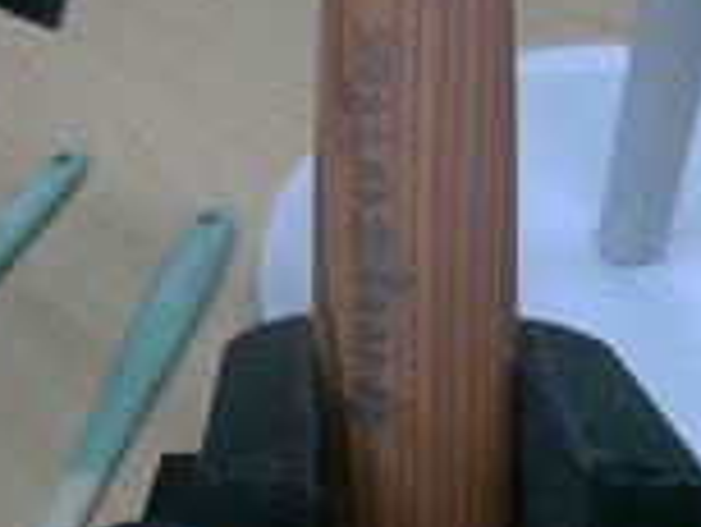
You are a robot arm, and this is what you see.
### i need the depth for pixel (x=561, y=423)
A) 30.6 cm B) 15.4 cm C) 7.7 cm D) 60.9 cm
C

### What distance separates pixel (x=446, y=112) from the camera?
A) 22.7 cm B) 37.5 cm C) 13.8 cm D) 8.4 cm
D

### Please give distance of pixel (x=80, y=290) from pixel (x=579, y=29).
A) 34.1 cm B) 8.4 cm C) 13.4 cm D) 21.4 cm
D

### is pixel (x=359, y=213) behind pixel (x=611, y=236) depth-wise
A) No B) Yes
A

### how far apart pixel (x=359, y=213) and pixel (x=446, y=112)
1.1 cm

### How long would a straight line from pixel (x=561, y=423) to pixel (x=611, y=236) be?
A) 38.5 cm B) 20.3 cm
B

### Which is nearer to the camera, would you say: pixel (x=579, y=29) or pixel (x=80, y=290)?
A) pixel (x=579, y=29) B) pixel (x=80, y=290)
B

### How far is pixel (x=208, y=510) from me, looking through this camera?
A) 3.2 cm B) 14.3 cm C) 6.8 cm
C

